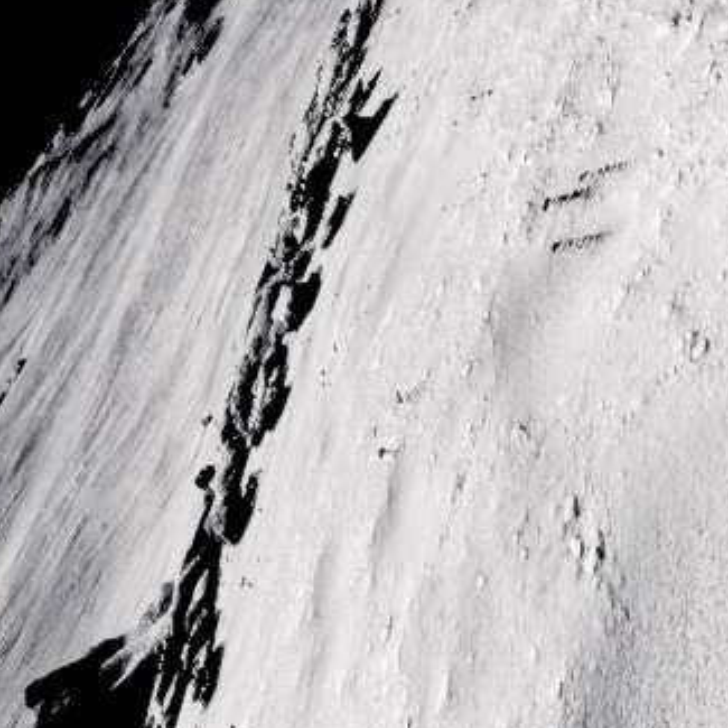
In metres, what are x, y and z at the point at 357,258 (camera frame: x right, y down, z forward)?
(-0.08, -1.12, 7.31)

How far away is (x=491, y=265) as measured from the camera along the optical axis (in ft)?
12.3

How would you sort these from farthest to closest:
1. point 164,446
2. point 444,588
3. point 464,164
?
point 164,446 → point 464,164 → point 444,588

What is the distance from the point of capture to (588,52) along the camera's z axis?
11.9ft

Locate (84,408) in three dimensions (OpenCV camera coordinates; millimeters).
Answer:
(-17538, 2511, 44870)

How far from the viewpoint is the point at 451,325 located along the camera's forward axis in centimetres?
398

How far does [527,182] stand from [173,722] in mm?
8399

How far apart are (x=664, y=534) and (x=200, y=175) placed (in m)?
47.8

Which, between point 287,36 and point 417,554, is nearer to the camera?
point 417,554

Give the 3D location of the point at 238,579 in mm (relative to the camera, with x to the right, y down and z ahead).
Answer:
(-1343, 2194, 7940)

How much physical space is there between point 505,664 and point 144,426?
28065 mm

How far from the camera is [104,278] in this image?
78.0 m

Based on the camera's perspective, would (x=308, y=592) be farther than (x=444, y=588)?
Yes

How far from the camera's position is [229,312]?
25.6 meters

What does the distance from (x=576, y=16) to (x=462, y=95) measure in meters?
1.92

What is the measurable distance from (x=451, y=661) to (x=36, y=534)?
3565 cm

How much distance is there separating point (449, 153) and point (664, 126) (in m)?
2.97

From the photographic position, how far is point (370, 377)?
511 centimetres

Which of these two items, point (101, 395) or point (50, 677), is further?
point (101, 395)

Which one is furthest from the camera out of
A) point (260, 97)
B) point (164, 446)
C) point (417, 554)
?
point (260, 97)

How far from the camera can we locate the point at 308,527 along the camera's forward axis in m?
5.56

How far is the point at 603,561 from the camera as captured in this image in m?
2.15

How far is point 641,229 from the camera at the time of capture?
2.56 m
